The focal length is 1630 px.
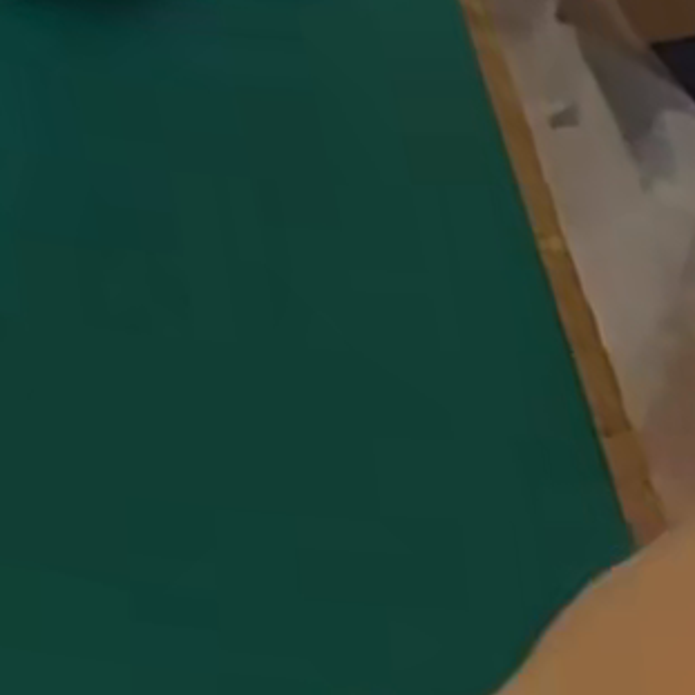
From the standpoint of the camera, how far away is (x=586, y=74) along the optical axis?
118.1 centimetres

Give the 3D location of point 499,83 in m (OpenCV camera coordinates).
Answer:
(0.030, -0.052, 0.316)

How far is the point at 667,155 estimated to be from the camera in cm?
107.0

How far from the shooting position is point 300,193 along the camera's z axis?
0.53 m

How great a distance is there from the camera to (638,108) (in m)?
1.17

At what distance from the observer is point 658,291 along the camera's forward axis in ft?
3.53

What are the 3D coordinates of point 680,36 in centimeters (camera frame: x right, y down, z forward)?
(28.6, -26.7, 138.1)

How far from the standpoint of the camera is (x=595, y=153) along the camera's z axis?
1.13 m

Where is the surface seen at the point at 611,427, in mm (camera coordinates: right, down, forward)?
(42, 13, 256)

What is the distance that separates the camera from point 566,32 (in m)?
1.19

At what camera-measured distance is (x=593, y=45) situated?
1.19 meters

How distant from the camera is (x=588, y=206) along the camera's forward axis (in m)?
1.09
